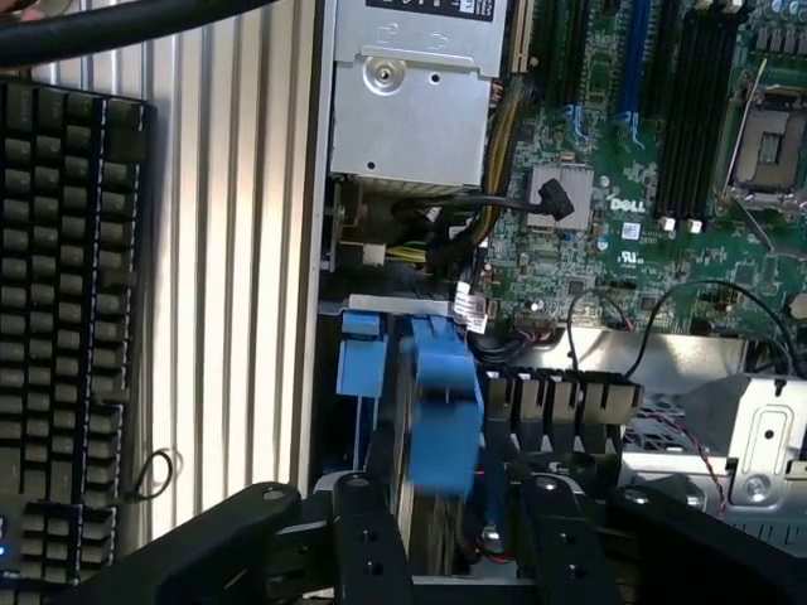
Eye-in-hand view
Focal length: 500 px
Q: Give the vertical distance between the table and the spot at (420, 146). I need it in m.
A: Approximately 0.161 m.
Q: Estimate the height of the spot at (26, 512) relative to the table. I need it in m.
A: Approximately 0.040 m.
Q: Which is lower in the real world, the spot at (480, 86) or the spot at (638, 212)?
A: The spot at (638, 212).
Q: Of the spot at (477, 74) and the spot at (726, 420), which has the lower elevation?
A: The spot at (726, 420).
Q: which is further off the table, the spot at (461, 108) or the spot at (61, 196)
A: The spot at (461, 108).
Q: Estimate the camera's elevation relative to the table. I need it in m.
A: Approximately 0.372 m.
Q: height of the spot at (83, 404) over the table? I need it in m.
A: Approximately 0.040 m.
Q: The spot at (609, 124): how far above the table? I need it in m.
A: Approximately 0.000 m.
